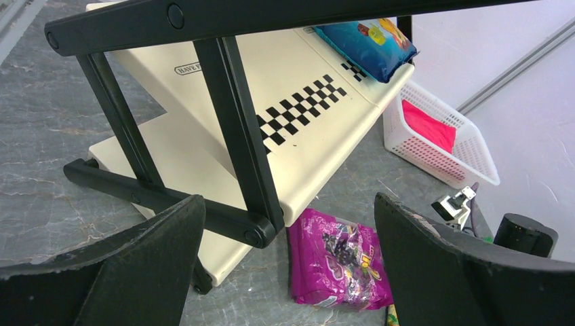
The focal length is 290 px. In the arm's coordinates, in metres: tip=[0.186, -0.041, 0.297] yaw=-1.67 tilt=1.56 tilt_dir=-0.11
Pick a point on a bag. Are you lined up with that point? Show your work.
Bag: at (338, 273)
Spot straight below the gripper: (178, 315)
Gap right in the image ≈ 0.202 m
Gap up in the image ≈ 0.062 m
Image right, in the arm's axes = (cos(yaw), sin(yaw)) = (cos(-1.67), sin(-1.67)) = (-0.099, -0.995)
Image up, in the arm's axes = (-sin(yaw), cos(yaw)) = (0.995, -0.099)
Move = gap right × image right + gap up × image up = 0.202 × (-0.099, -0.995) + 0.062 × (0.995, -0.099) = (0.042, -0.207) m
Target = tip + move = (0.186, -0.041) + (0.042, -0.207) = (0.228, -0.248) m
Distance to move = √(0.042² + (-0.207)²) = 0.211 m
Lined up (within 0.02 m)? 0.211 ≥ 0.02, so no
